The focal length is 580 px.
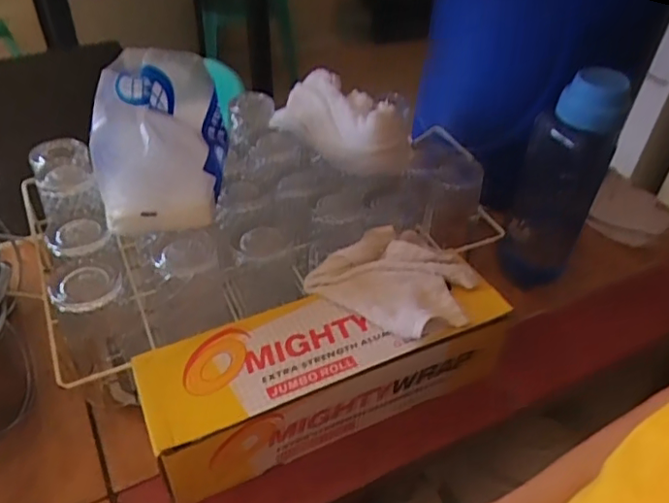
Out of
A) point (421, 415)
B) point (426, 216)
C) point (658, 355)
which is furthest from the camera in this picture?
point (658, 355)

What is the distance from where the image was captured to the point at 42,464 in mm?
558

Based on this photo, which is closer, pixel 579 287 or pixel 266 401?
pixel 266 401

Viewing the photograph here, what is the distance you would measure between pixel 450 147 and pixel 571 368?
32.9cm

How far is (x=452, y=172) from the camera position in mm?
651

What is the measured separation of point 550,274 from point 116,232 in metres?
0.535

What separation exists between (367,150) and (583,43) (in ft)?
1.076

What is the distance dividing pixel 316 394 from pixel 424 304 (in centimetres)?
14.4

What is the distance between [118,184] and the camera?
1.710 ft

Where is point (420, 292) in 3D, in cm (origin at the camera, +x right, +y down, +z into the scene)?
(8.6, 4.1, 58.3)

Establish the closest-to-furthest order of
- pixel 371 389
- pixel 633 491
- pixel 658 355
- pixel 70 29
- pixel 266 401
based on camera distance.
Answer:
pixel 633 491 → pixel 266 401 → pixel 371 389 → pixel 658 355 → pixel 70 29

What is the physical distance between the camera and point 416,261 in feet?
1.969

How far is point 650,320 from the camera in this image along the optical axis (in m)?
0.787

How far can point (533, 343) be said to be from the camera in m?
0.735

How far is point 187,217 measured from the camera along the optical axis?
55.0cm

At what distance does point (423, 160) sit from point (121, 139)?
0.383 meters

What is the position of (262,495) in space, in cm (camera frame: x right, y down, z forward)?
(-6.8, 23.0, 54.9)

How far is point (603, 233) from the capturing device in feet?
2.588

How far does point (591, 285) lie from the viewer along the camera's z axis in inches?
30.21

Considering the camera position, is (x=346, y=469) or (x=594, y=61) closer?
(x=346, y=469)

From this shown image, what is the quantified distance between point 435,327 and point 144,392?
269 mm

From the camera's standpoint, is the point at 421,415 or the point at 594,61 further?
the point at 594,61

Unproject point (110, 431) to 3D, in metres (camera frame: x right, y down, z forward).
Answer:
(-0.223, 0.178, 0.577)
